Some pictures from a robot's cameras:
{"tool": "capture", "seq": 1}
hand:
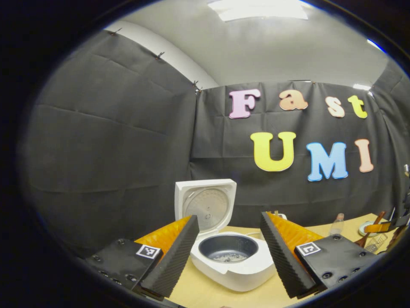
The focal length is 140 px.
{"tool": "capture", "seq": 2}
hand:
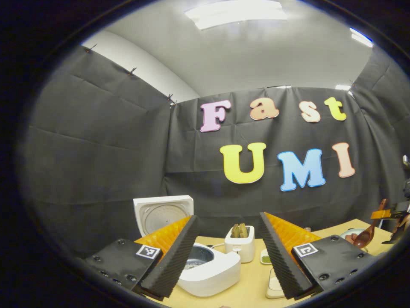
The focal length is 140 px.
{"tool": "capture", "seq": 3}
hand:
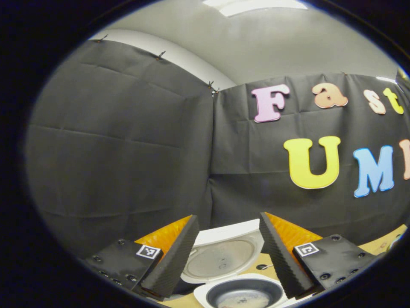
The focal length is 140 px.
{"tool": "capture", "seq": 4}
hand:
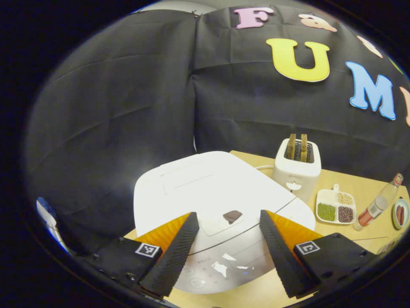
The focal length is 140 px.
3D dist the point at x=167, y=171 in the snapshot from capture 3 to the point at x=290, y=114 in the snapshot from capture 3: 87 cm
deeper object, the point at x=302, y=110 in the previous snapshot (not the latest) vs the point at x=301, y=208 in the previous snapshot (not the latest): The point at x=302, y=110 in the previous snapshot (not the latest)
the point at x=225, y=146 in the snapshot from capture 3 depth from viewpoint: 100 cm
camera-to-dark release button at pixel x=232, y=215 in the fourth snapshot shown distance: 17 cm
